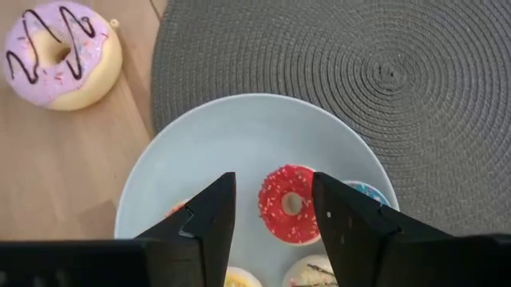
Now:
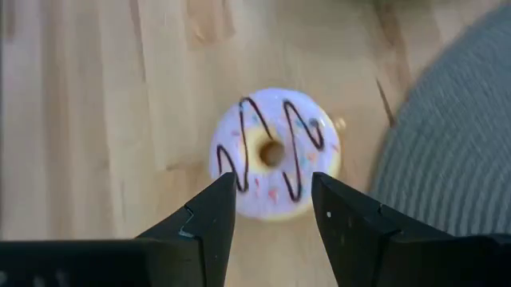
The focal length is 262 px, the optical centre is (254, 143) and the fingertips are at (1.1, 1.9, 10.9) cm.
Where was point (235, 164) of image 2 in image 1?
[24, 62]
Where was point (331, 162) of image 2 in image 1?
[103, 44]
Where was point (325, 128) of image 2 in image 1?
[95, 21]
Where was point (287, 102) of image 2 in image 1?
[61, 6]
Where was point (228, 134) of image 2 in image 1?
[15, 40]
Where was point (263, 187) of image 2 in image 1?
[51, 75]
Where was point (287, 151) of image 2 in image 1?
[69, 44]
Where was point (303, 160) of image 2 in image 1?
[80, 47]
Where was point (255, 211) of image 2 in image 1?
[46, 95]
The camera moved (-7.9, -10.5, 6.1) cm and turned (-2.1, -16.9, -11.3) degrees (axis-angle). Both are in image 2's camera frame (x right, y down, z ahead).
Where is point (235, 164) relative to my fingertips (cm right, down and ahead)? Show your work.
Match in image 1: (24, 62)
Lens distortion: small
Without the rotation = (24, 62) rotated by (2.1, 16.9, 11.3) degrees = (150, 36)
Disparity in y = 36 - 164 = -128 px
Pixels from centre = 36 - 143 = -107 px
Depth = (focal length * move down - pixels from centre * move ahead) / disparity = (262 * (-10.5) - (-107) * 6.1) / (-128) = (-2751 - (-652.7)) / (-128) = -2098.3 / (-128) = 16.4 cm
Right of the camera = (x - centre x) * depth / focal length = (235 - 254) * 16.4 / 262 = -1.2 cm
Down from the camera = (y - centre y) * depth / focal length = (164 - 143) * 16.4 / 262 = 1.3 cm
Offset = (right, down, depth) - fingertips = (-1.2, 1.3, 16.4) - (1.1, 1.9, 10.9) = (-2.3, -0.6, 5.5) cm
Is that point where the fingertips would close? no
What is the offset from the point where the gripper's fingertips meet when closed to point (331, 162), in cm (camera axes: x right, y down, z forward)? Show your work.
Match in image 1: (103, 44)
Lens distortion: small
Without the rotation = (103, 44) rotated by (2.1, 16.9, 11.3) degrees = (212, 25)
Disparity in y = 25 - 162 = -137 px
Pixels from centre = 25 - 143 = -118 px
Depth = (focal length * move down - pixels from centre * move ahead) / disparity = (262 * (-10.5) - (-118) * 6.1) / (-137) = (-2751 - (-719.8)) / (-137) = -2031.2 / (-137) = 14.8 cm
Right of the camera = (x - centre x) * depth / focal length = (331 - 254) * 14.8 / 262 = 4.3 cm
Down from the camera = (y - centre y) * depth / focal length = (162 - 143) * 14.8 / 262 = 1.1 cm
Offset = (right, down, depth) - fingertips = (4.3, 1.1, 14.8) - (1.1, 1.9, 10.9) = (3.2, -0.8, 3.9) cm
Is that point where the fingertips would close? no
